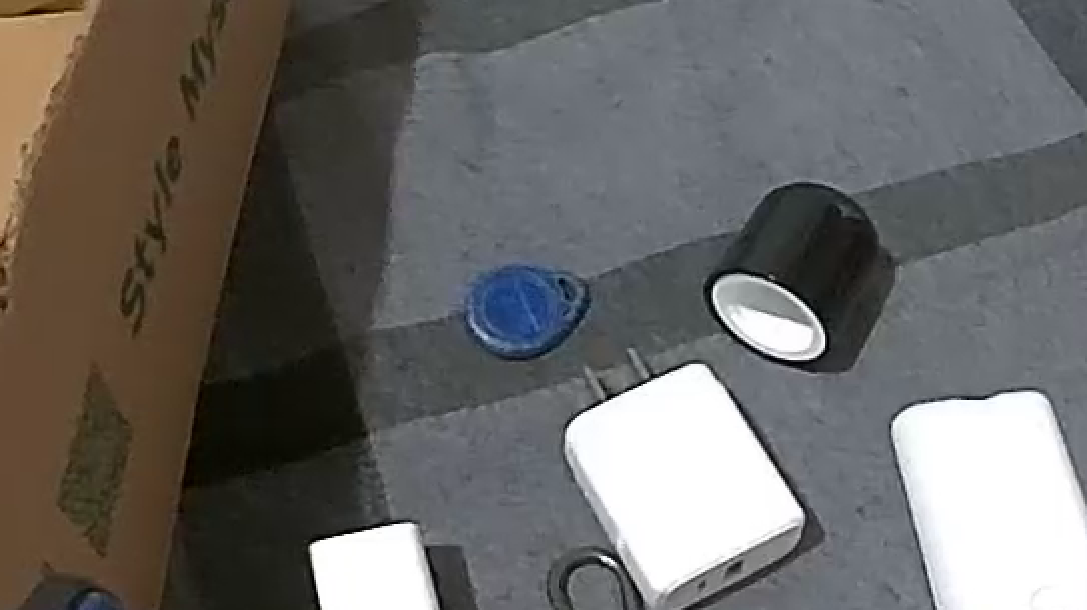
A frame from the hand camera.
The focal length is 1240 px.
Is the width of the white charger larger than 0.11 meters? no
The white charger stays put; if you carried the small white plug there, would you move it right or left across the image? right
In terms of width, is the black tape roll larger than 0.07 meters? no
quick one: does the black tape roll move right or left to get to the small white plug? left
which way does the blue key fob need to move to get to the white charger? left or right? right
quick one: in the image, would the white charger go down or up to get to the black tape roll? up
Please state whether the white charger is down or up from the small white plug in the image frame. up
